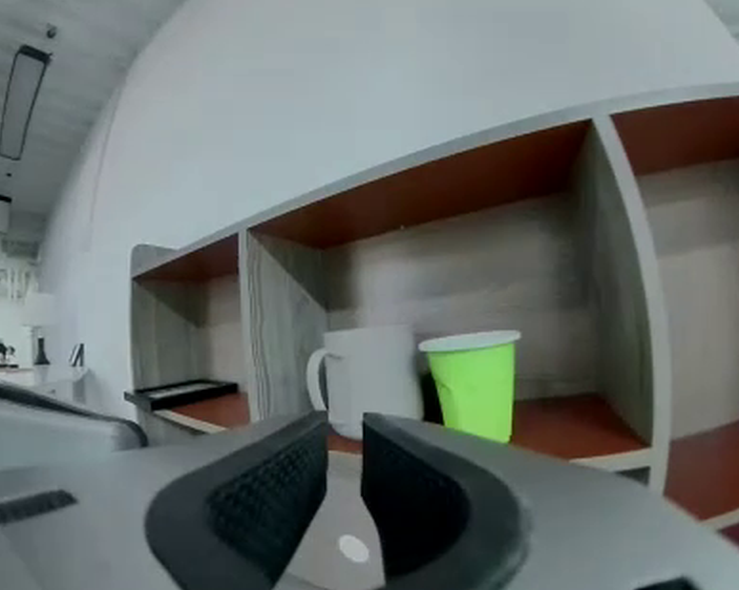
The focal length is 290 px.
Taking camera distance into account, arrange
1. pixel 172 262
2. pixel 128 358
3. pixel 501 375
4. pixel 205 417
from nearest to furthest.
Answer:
pixel 501 375 → pixel 205 417 → pixel 172 262 → pixel 128 358

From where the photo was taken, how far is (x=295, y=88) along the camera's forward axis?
1.426 ft

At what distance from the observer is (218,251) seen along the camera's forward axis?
1.081ft

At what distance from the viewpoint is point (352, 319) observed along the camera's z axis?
0.362 meters

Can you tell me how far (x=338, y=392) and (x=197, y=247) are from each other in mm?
238

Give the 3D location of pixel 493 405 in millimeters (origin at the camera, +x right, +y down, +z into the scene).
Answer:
(83, 75, 181)

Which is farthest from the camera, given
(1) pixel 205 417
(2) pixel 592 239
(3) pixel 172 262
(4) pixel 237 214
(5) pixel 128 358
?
(5) pixel 128 358

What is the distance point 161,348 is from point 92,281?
0.930 m

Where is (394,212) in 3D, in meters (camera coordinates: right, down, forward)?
(0.025, -0.082, 0.281)

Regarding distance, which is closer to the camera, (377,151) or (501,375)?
(501,375)

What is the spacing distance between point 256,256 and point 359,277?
0.432ft

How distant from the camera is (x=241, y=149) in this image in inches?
19.25

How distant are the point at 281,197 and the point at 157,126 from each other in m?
0.745

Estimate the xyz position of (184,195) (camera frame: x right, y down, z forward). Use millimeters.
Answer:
(-434, -230, 578)

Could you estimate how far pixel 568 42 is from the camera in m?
0.241

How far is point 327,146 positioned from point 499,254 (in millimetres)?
286

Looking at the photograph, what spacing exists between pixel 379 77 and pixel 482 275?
0.321 metres

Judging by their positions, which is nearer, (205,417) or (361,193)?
(361,193)

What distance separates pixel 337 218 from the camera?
27.8cm

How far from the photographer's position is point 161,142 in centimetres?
68.6

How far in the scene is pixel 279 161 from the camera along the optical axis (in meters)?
0.436

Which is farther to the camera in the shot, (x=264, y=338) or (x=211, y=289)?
(x=211, y=289)

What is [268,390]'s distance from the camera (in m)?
0.269
